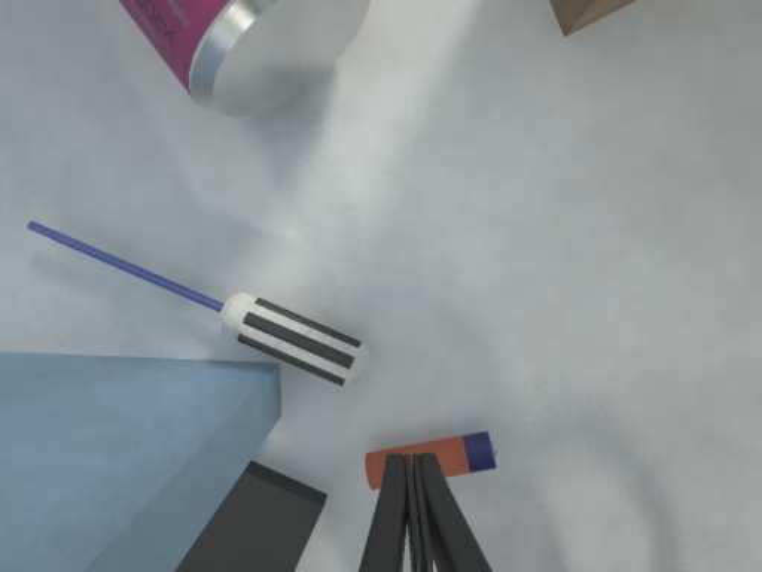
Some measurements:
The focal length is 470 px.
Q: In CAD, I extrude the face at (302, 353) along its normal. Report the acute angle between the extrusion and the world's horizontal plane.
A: 82°
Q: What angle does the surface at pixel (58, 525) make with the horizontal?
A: 90°
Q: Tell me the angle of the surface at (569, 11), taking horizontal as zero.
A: 90°
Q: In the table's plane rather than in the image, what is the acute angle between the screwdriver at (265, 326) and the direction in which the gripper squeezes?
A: 24°
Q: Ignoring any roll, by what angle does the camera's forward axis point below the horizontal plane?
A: 80°
